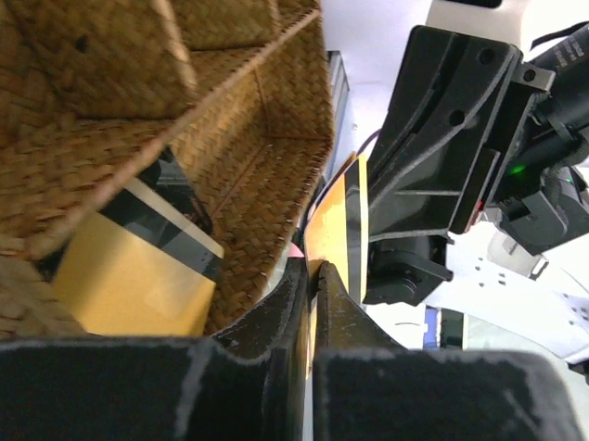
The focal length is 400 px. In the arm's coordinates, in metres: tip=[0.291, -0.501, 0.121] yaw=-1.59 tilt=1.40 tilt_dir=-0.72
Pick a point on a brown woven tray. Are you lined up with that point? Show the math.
Brown woven tray: pixel (40, 162)
Spot straight below the gripper: (172, 260)
Error right in the picture ≈ -0.045 m
Error up in the picture ≈ 0.036 m
Picture right, in the arm's axes = (cos(yaw), sin(yaw)) = (cos(-1.59), sin(-1.59)) = (-0.019, -1.000)
Picture up, in the arm's axes = (-sin(yaw), cos(yaw)) = (1.000, -0.019)
Move = error right · picture right + error up · picture up = -0.045 · (-0.019, -1.000) + 0.036 · (1.000, -0.019) = (0.037, 0.044) m
Goal = tip + move = (0.291, -0.501) + (0.037, 0.044) = (0.328, -0.457) m
Distance to move = √(0.037² + 0.044²) = 0.057 m
Lined up (within 0.02 m)? 0.057 ≥ 0.02, so no
